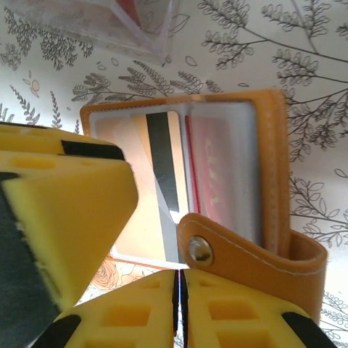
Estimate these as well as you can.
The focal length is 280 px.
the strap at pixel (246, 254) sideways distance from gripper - right 17 mm
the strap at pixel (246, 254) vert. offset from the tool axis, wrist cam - up 22 mm
